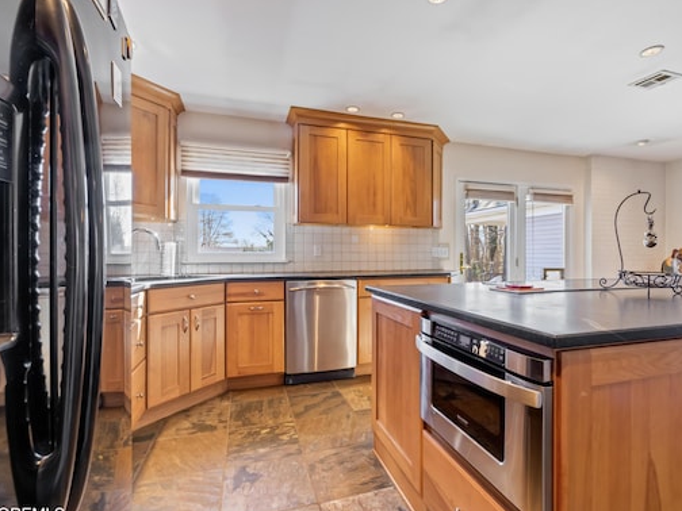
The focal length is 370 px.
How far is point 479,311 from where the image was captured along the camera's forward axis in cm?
112

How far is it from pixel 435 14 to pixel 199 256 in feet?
8.93

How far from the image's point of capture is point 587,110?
126 inches

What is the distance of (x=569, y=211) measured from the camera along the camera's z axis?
465 cm

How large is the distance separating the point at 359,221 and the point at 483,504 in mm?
2709

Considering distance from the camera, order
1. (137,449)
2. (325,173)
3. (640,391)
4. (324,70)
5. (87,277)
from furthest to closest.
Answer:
(325,173), (324,70), (137,449), (640,391), (87,277)

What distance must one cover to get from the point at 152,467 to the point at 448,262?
335 cm

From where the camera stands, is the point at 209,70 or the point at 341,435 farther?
the point at 209,70

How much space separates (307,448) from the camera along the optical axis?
6.87ft

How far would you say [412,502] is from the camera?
1526mm

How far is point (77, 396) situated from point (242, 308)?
2.49m

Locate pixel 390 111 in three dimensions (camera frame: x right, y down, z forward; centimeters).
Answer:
(46, -132, 334)

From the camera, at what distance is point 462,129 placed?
3.79 meters

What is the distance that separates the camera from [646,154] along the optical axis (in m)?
4.51

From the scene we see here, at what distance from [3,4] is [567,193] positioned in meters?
5.37

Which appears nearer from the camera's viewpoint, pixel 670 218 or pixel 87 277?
pixel 87 277

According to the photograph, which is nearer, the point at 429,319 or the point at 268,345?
the point at 429,319

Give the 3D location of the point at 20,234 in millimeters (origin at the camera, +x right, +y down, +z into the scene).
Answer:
(-418, -28, 510)

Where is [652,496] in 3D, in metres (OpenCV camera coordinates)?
(0.80, 0.61, 0.89)

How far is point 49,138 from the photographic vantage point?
1.78ft

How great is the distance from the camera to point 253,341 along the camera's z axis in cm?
300

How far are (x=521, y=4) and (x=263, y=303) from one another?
260 centimetres

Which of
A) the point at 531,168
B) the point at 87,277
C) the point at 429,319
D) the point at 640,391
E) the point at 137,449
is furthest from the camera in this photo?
the point at 531,168
